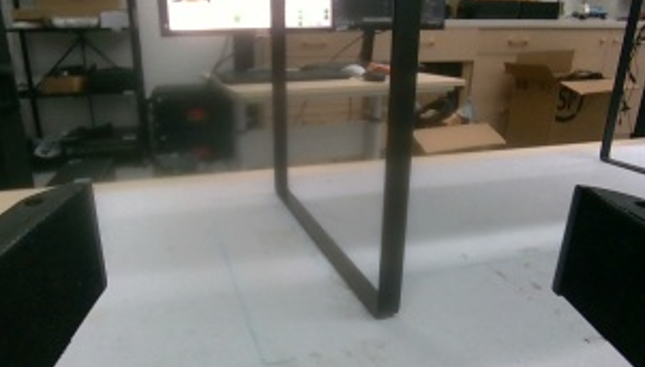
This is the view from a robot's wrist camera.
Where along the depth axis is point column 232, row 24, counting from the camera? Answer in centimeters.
Maybe 157.2 cm.
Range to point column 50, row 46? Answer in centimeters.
It's roughly 280.5 cm from the lens.
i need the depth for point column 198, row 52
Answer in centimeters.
Depth: 304.2 cm.
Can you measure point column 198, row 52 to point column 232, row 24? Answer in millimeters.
Straight line: 1594 mm.
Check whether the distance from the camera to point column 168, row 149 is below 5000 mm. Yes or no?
yes
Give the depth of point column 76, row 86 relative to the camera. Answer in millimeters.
Point column 76, row 86 sits about 2628 mm away.
